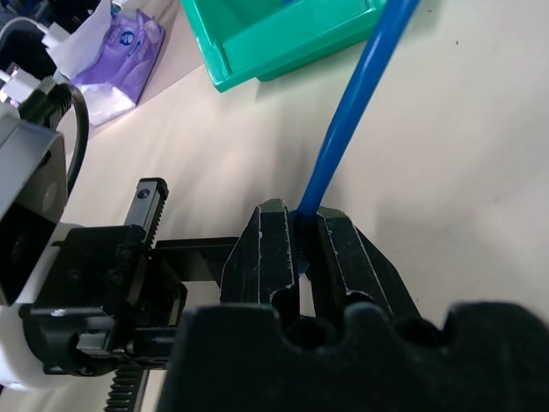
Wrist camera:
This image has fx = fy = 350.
Distance from camera: which is greater, the point at column 224, row 62 or the point at column 325, row 165?
=> the point at column 224, row 62
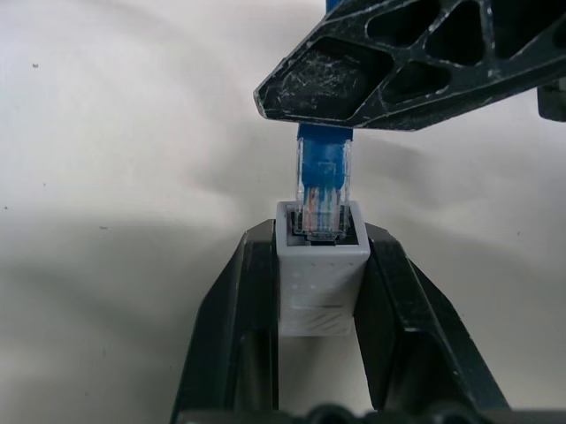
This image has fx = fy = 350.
Distance from camera: which is greater, the point at column 184, row 56 or the tiny white plastic coupler @ column 319, row 282?
=> the point at column 184, row 56
